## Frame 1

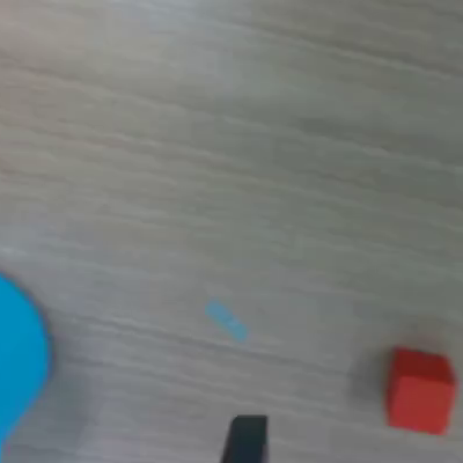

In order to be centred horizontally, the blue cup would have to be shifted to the right.
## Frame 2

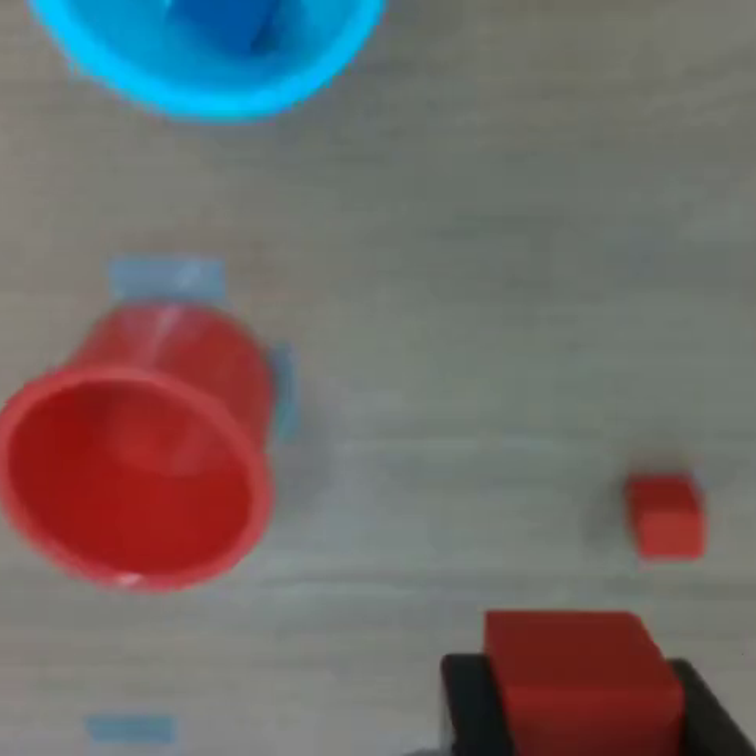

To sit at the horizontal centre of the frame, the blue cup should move right.
